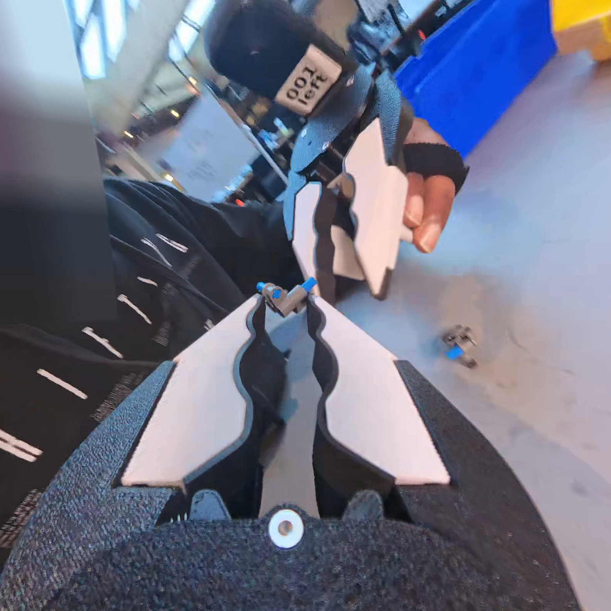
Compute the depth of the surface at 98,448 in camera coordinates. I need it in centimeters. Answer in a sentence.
The depth of the surface at 98,448 is 6.4 cm.
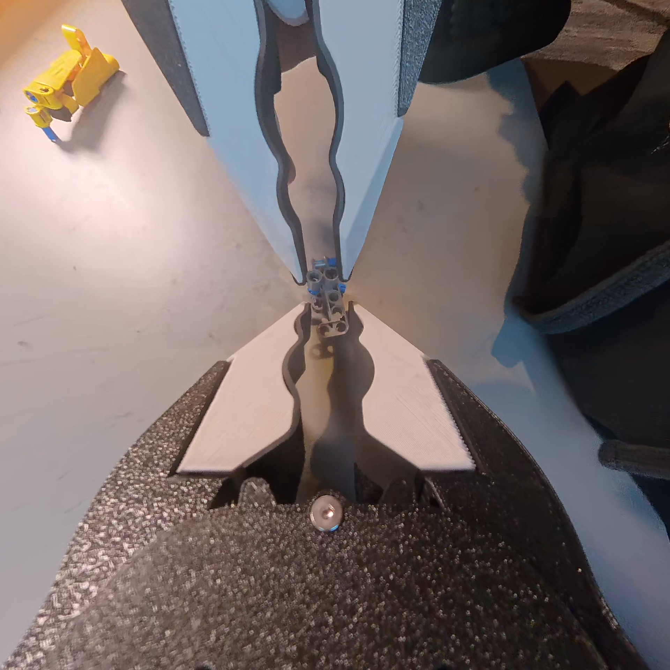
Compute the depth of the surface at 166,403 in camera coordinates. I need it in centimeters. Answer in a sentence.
The depth of the surface at 166,403 is 14.0 cm.
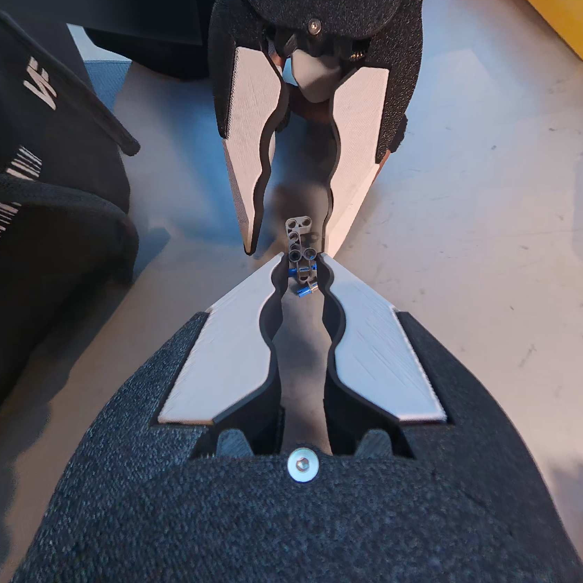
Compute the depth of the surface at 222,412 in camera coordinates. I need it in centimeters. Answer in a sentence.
The depth of the surface at 222,412 is 6.6 cm.
